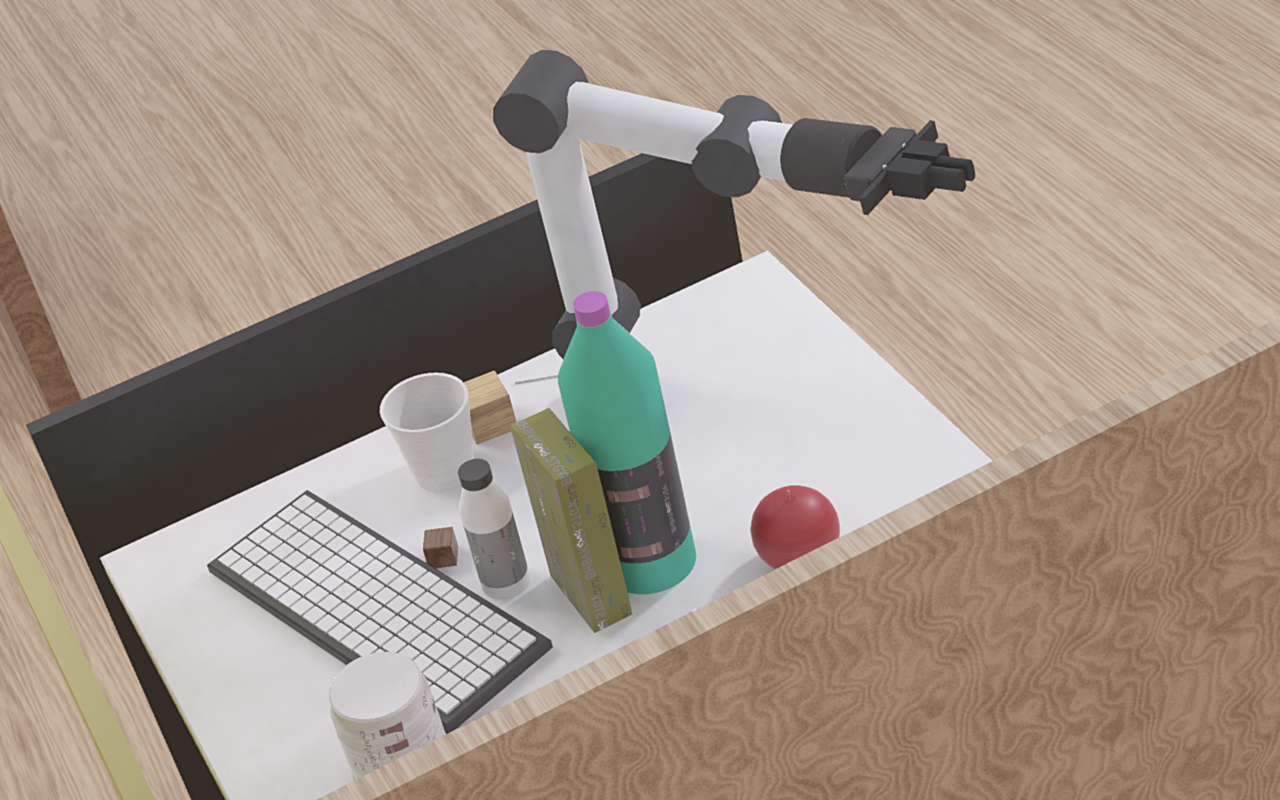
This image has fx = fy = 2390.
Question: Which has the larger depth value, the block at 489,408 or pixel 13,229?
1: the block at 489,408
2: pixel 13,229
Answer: 2

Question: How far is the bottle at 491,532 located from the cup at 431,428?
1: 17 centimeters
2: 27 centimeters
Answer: 1

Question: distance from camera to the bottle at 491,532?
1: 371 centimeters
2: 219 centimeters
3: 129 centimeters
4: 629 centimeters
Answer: 2

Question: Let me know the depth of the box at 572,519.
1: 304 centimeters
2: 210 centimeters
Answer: 2

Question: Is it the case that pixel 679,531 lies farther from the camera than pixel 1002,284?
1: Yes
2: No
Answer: 2

